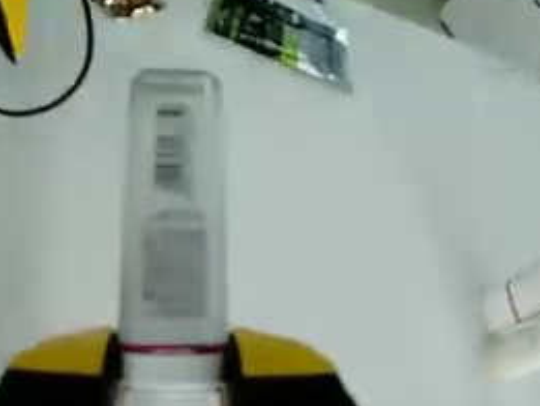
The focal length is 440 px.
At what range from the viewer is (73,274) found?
21.5 cm

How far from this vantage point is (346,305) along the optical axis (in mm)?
291

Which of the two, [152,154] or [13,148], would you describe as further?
[13,148]

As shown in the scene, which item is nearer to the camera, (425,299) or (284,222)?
(284,222)

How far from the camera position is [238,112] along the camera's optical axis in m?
0.33

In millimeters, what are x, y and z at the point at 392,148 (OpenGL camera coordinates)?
(118, 49, -404)

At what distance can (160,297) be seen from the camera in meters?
0.10

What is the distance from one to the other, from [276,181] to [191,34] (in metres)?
0.16

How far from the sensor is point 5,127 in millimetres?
233

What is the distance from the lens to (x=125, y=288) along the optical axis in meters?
0.10

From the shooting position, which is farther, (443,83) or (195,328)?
(443,83)

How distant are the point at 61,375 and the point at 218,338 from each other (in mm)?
39

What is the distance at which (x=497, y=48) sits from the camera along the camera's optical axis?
2466 mm

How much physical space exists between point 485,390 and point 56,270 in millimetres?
344

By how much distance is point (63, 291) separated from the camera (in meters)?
0.21

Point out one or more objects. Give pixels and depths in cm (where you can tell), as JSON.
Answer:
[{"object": "clear bottle", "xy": [170, 199]}, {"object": "white worktop", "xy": [348, 216], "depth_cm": 33.3}]

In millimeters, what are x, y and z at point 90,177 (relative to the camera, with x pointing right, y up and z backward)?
(-109, 14, -247)

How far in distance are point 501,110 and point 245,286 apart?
0.54 m
